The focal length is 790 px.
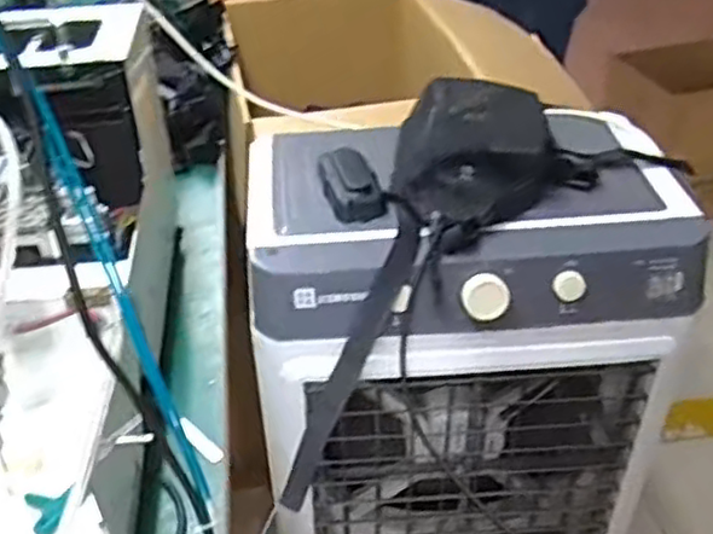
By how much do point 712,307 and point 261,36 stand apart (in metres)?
1.140

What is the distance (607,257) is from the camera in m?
0.703

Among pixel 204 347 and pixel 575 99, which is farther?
pixel 575 99

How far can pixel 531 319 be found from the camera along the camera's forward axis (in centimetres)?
71.3

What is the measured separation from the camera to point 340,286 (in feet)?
2.261

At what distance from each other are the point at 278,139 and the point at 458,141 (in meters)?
0.232

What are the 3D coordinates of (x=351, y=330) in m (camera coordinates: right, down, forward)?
(-0.006, 0.056, 0.691)

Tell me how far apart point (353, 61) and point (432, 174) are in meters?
0.851

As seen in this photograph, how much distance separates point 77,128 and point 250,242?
0.213 meters

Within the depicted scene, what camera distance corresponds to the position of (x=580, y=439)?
2.921ft

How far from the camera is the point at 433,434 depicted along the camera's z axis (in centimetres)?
84.5

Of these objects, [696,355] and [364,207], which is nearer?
[364,207]

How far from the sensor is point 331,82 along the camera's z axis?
1528 millimetres

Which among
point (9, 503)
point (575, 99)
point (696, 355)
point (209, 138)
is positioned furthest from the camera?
point (696, 355)

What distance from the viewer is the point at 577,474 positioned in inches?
35.86

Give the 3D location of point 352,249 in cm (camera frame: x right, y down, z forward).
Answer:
(-0.5, -1.5, 69.8)

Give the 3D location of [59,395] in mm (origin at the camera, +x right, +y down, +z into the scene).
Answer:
(-259, 112, 661)

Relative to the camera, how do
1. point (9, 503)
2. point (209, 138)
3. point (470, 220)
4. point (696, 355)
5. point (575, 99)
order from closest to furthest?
point (9, 503) → point (470, 220) → point (209, 138) → point (575, 99) → point (696, 355)

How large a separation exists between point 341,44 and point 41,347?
0.996 metres

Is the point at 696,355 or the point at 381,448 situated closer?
the point at 381,448

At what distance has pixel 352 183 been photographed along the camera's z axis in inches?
29.50

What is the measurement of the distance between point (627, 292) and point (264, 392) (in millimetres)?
347

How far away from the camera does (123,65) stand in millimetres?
723
